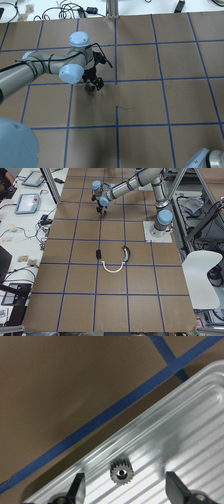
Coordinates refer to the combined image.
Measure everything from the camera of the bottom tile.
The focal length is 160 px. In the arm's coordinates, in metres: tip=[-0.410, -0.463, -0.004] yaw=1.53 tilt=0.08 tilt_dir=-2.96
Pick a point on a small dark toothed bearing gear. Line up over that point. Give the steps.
Small dark toothed bearing gear: pixel (121, 473)
Spot straight below the gripper: (124, 478)
Error right in the picture ≈ -0.003 m
Error up in the picture ≈ 0.007 m
Picture right, in the arm's axes = (cos(yaw), sin(yaw)) = (cos(1.53), sin(1.53)) = (0.041, 0.999)
Picture up, in the arm's axes = (-sin(yaw), cos(yaw)) = (-0.999, 0.041)
Move = error right · picture right + error up · picture up = -0.003 · (0.041, 0.999) + 0.007 · (-0.999, 0.041) = (-0.007, -0.003) m
Target = tip + move = (-0.410, -0.463) + (-0.007, -0.003) = (-0.417, -0.466) m
Distance to move = √((-0.007)² + (-0.003)²) = 0.008 m
Lined up before the move (within 0.02 m)? 0.008 < 0.02, so yes
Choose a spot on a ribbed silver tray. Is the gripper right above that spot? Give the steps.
Ribbed silver tray: pixel (196, 441)
Spot straight below the gripper: (124, 478)
Error right in the picture ≈ 0.068 m
Error up in the picture ≈ 0.036 m
Picture right, in the arm's axes = (cos(yaw), sin(yaw)) = (cos(1.53), sin(1.53)) = (0.041, 0.999)
Picture up, in the arm's axes = (-sin(yaw), cos(yaw)) = (-0.999, 0.041)
Move = error right · picture right + error up · picture up = 0.068 · (0.041, 0.999) + 0.036 · (-0.999, 0.041) = (-0.033, 0.069) m
Target = tip + move = (-0.410, -0.463) + (-0.033, 0.069) = (-0.443, -0.394) m
Distance to move = √((-0.033)² + 0.069²) = 0.076 m
Lined up (within 0.02 m)? 0.076 ≥ 0.02, so no
